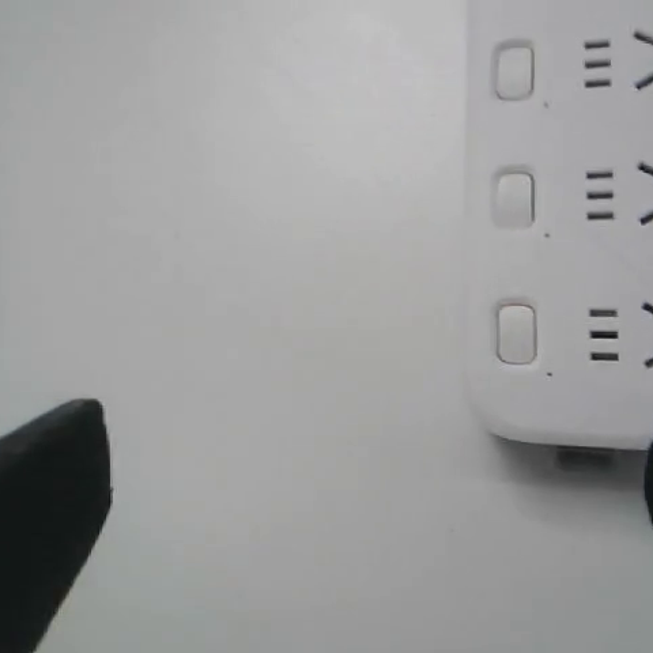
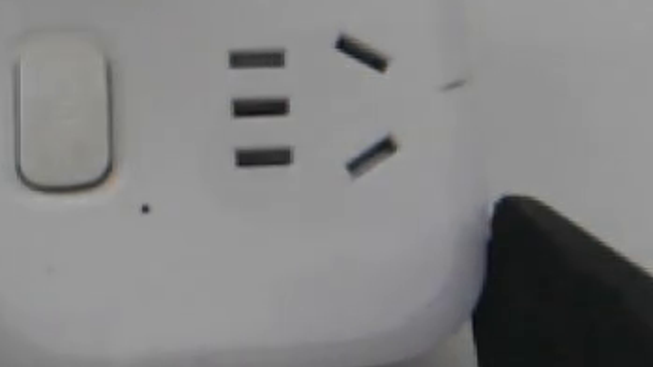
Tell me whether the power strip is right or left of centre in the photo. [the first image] right
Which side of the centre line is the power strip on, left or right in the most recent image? left
